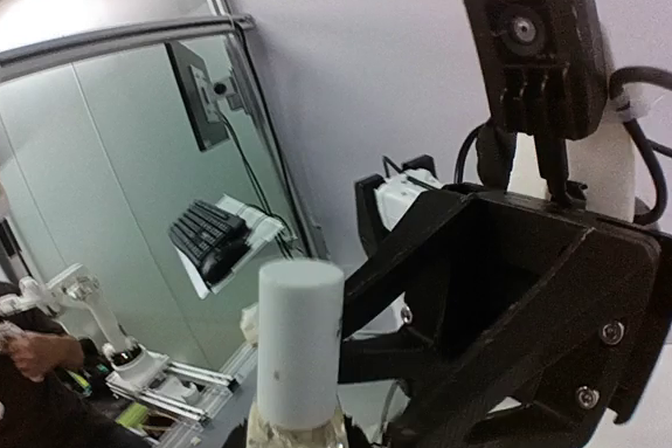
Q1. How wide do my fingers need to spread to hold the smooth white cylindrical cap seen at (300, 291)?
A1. 0.6in.

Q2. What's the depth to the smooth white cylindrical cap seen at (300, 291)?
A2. 2.6in.

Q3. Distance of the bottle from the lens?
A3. 2.8in.

